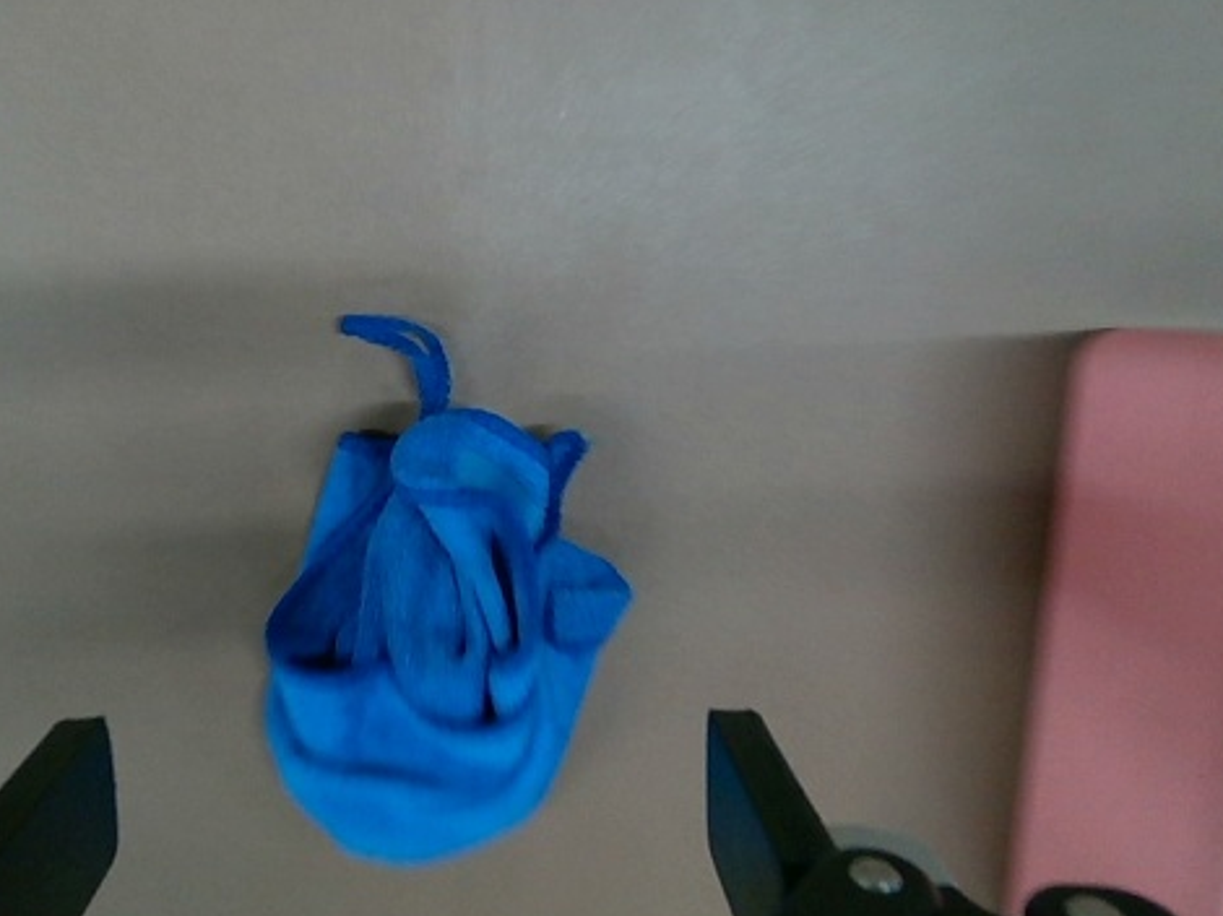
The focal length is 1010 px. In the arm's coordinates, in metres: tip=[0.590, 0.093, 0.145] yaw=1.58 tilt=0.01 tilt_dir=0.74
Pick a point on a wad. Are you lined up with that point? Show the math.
Wad: pixel (430, 651)
Spot straight below the gripper: (428, 550)
Offset right in the picture: about 0.001 m
Offset up in the picture: about -0.028 m
Picture right, in the arm's axes = (cos(yaw), sin(yaw)) = (cos(1.58), sin(1.58)) = (-0.009, 1.000)
Picture up, in the arm's axes = (-sin(yaw), cos(yaw)) = (-1.000, -0.009)
Move = offset right * picture right + offset up * picture up = 0.001 * (-0.009, 1.000) + (-0.028) * (-1.000, -0.009) = (0.028, 0.001) m
New position = tip + move = (0.590, 0.093) + (0.028, 0.001) = (0.618, 0.094) m
Distance to move = sqrt(0.028^2 + 0.001^2) = 0.028 m
Lined up (within 0.02 m)? 0.028 >= 0.02, so no
